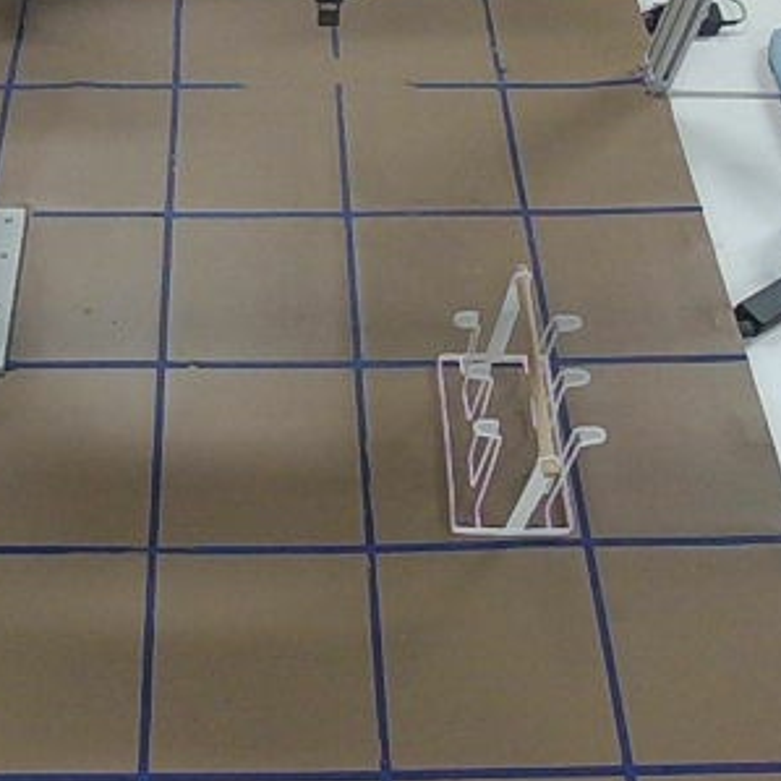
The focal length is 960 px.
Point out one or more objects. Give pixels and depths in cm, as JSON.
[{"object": "white wire cup rack", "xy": [510, 455], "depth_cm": 111.5}]
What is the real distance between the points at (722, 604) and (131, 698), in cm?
63.0
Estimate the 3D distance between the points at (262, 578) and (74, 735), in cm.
25.0
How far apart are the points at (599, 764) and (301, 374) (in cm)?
53.4
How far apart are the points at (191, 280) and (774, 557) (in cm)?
75.1
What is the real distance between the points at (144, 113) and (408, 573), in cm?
77.0
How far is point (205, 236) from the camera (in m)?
1.276
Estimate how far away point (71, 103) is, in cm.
139.6
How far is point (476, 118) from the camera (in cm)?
138.2
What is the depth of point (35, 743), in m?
0.960
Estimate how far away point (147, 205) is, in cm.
130.5
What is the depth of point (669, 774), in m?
0.941
